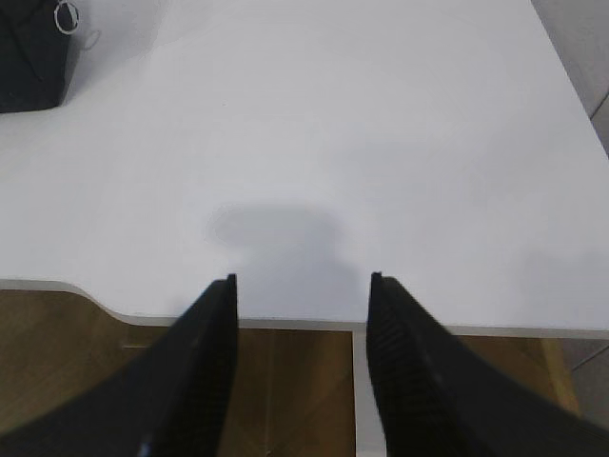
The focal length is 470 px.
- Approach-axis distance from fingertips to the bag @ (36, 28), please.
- 34.5 cm.
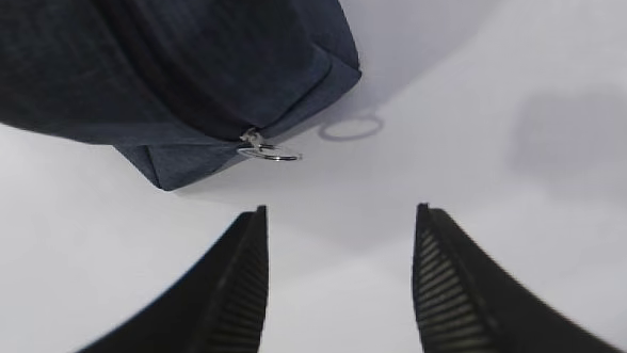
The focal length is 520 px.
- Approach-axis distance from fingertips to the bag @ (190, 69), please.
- 5.7 cm.
